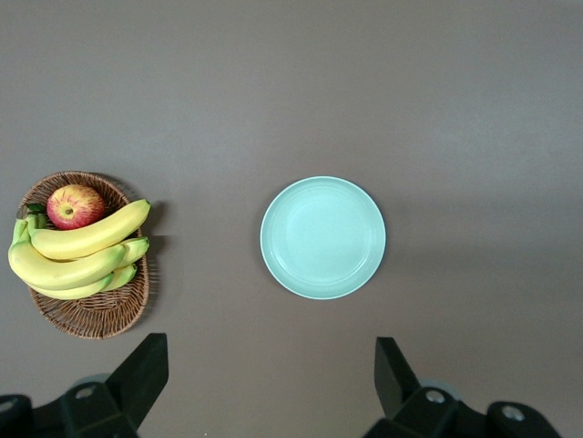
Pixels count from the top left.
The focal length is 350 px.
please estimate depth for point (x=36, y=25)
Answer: approximately 54.6 cm
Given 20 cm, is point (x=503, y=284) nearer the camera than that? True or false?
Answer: false
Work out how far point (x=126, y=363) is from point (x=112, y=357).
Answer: approximately 60.1 cm
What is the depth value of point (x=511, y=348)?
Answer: approximately 60.5 cm
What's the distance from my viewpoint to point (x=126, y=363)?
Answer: approximately 12.2 cm
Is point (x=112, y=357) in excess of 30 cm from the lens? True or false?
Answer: true
